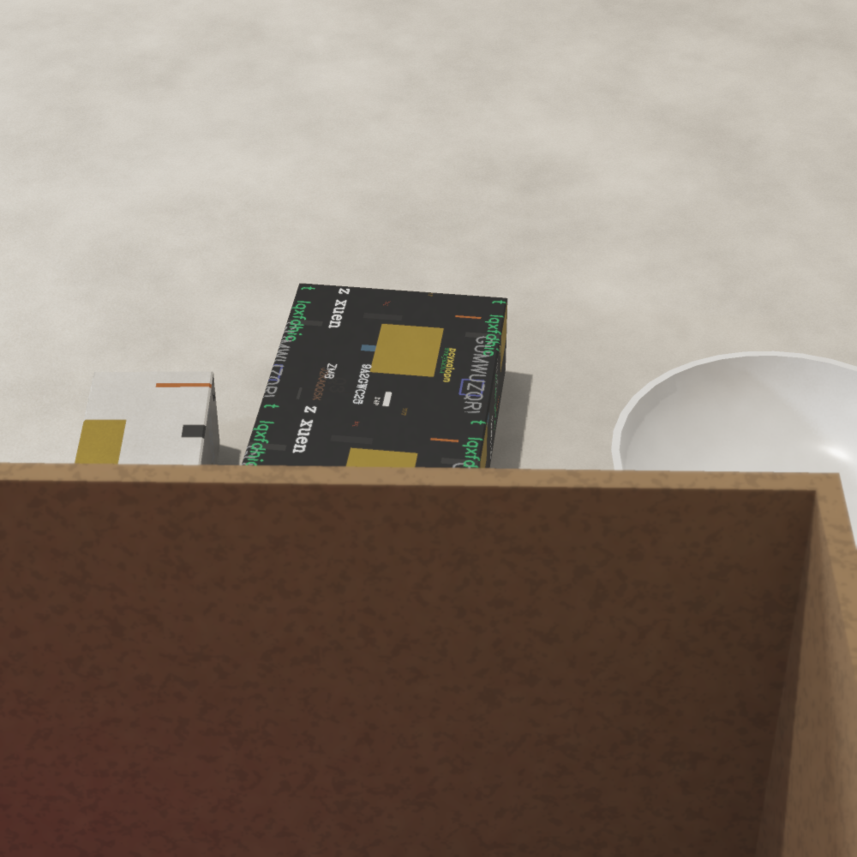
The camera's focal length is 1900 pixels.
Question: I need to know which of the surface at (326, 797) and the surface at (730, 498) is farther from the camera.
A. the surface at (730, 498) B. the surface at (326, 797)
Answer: B

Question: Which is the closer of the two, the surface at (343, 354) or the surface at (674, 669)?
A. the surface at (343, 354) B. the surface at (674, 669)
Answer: B

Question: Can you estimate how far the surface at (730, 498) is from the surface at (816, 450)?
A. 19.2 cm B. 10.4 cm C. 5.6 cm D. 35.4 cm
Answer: D

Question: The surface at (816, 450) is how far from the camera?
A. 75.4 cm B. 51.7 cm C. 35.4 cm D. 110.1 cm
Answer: A

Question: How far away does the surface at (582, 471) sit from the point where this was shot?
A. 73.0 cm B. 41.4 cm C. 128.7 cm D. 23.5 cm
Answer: B

